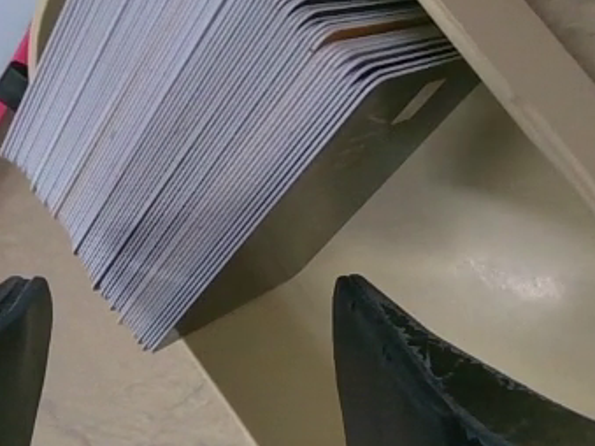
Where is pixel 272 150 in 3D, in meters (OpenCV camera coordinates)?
(-0.004, -0.012, 0.125)

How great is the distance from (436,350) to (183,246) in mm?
57

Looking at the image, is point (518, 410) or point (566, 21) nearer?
point (518, 410)

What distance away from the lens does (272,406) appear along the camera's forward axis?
18.5 centimetres

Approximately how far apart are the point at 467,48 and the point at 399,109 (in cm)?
2.0

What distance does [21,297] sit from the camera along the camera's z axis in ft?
0.40

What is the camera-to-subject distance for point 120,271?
0.15 metres

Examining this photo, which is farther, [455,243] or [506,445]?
[455,243]

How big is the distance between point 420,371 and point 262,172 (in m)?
0.05

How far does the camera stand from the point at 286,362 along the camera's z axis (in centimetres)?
19.3

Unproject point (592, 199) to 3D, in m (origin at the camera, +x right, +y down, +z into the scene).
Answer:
(0.045, -0.004, 0.121)

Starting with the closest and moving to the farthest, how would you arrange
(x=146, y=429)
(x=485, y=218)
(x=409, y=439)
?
(x=409, y=439)
(x=485, y=218)
(x=146, y=429)

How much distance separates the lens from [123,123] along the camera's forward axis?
5.54 inches

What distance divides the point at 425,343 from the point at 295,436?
0.281 ft

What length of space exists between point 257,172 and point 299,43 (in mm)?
24

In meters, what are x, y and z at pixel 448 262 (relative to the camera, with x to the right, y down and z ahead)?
(0.034, 0.009, 0.180)

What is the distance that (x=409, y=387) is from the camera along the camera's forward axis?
9.3 cm

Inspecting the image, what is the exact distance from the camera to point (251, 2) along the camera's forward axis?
11.6 cm

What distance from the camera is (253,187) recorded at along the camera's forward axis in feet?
0.43

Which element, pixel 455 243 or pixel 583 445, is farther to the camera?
pixel 455 243

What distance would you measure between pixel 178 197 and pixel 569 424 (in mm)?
81

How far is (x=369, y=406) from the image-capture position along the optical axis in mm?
116

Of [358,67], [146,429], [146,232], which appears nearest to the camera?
[358,67]
